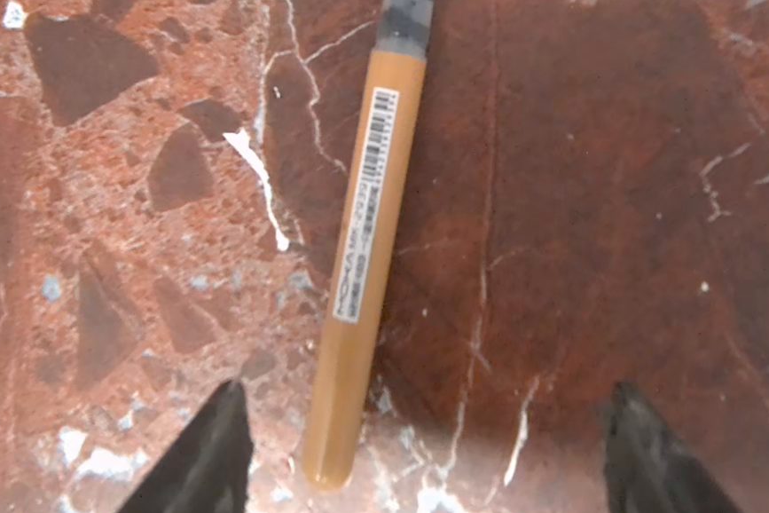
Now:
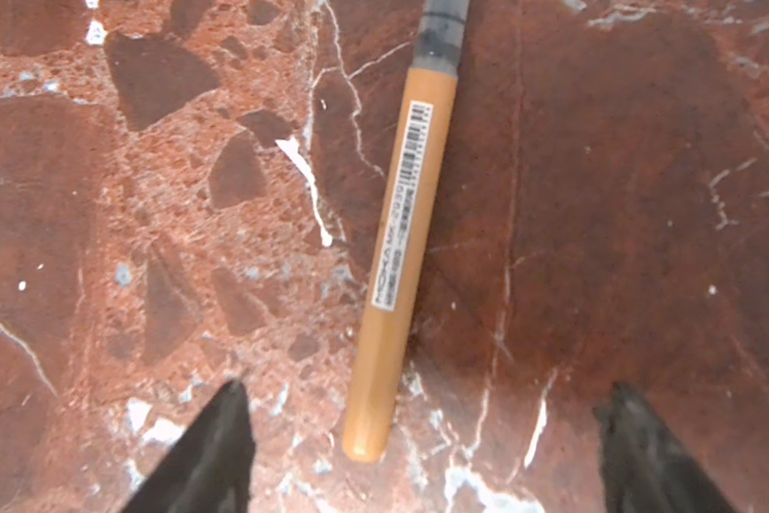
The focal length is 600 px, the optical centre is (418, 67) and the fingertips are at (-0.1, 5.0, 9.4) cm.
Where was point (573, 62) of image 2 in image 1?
[553, 41]
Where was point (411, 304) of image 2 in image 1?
[377, 313]
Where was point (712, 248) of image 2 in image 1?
[705, 241]
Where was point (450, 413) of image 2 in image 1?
[422, 430]
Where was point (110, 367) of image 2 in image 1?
[38, 393]
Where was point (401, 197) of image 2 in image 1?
[364, 196]
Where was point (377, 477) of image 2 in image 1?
[342, 503]
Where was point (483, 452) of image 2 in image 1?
[459, 471]
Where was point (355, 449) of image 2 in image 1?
[318, 474]
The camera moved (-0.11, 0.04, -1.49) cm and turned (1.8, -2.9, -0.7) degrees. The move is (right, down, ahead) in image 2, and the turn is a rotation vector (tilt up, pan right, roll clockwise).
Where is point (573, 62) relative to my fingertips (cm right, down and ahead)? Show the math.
In image 1: (553, 41)
Lens distortion: small
Without the rotation = (553, 41) rotated by (-1.8, 2.9, 0.7) degrees = (585, 62)
Shift in x = 585 - 573 = 12 px
Pixels from centre = 585 - 418 = 167 px
Depth = (focal length · move right - pixels from centre · move ahead) / shift = (600 · (-0.11) - 167 · (-1.49)) / 12 = (-66 - (-248.83)) / 12 = 182.83 / 12 = 15.2 cm
Right of the camera = (x - centre x) · depth / focal length = (573 - 418) · 15.2 / 600 = 3.9 cm
Down from the camera = (y - centre y) · depth / focal length = (62 - 67) · 15.2 / 600 = -0.1 cm
Offset = (right, down, depth) - fingertips = (3.9, -0.1, 15.2) - (-0.1, 5.0, 9.4) = (4.0, -5.1, 5.8) cm
Between the fingers? no
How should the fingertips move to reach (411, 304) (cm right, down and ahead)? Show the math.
In image 1: (377, 313)
Lens distortion: small
Without the rotation = (377, 313) rotated by (-1.8, 2.9, 0.7) degrees = (404, 334)
Shift in y = 334 - 304 = 30 px
Pixels from centre = 334 - 67 = 267 px
Depth = (focal length · move down - pixels from centre · move ahead) / shift = (600 · 0.04 - 267 · (-1.49)) / 30 = (24 - (-397.83)) / 30 = 421.83 / 30 = 14.1 cm
Right of the camera ≈ -0.2 cm
Down from the camera ≈ 5.2 cm
Offset = (right, down, depth) - fingertips = (-0.2, 5.2, 14.1) - (-0.1, 5.0, 9.4) = (-0.1, 0.2, 4.7) cm
Between the fingers? no
